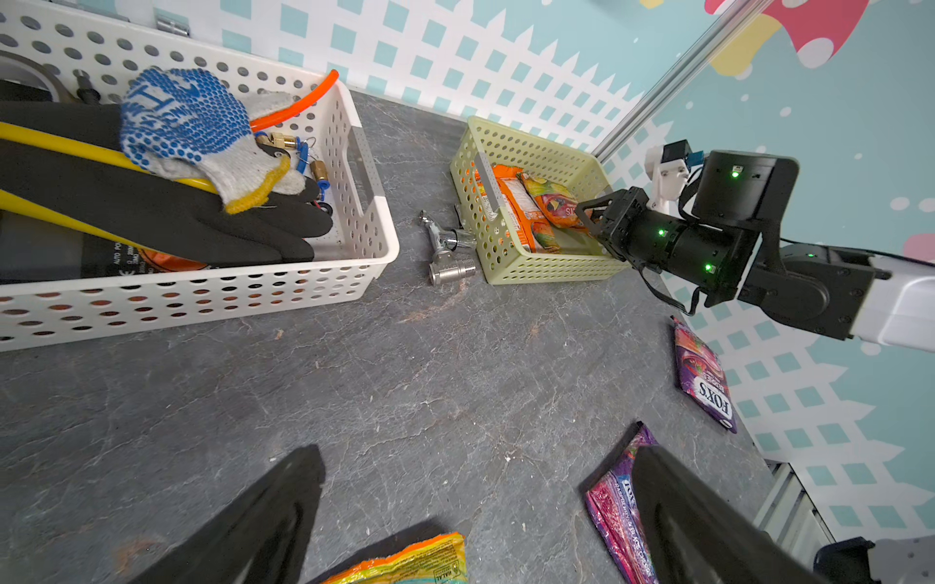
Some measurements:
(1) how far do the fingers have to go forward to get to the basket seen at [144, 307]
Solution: 115 mm.
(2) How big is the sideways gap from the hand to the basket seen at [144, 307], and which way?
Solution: Left: 207 mm.
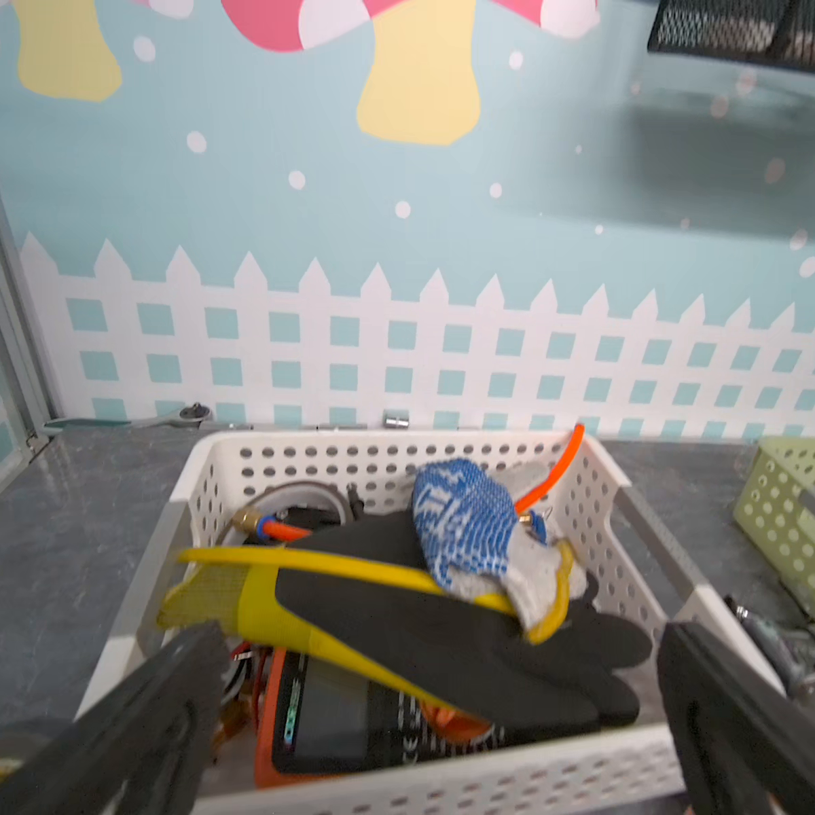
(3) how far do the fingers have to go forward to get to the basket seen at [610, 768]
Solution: 49 mm.
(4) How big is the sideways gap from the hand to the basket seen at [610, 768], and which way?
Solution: Right: 79 mm.
